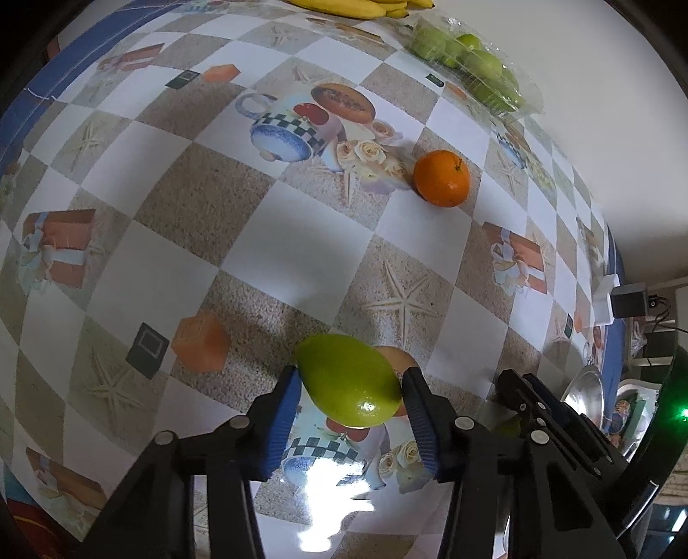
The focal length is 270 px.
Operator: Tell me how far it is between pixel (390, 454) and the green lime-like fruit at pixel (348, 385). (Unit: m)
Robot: About 0.077 m.
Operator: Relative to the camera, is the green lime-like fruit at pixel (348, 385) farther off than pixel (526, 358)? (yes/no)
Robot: No.
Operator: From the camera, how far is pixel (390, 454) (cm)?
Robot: About 14.4 cm.
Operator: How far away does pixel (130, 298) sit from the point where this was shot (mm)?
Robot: About 106 mm.
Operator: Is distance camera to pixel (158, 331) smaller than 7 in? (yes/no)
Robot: Yes.
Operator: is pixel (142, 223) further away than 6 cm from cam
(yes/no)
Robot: Yes.
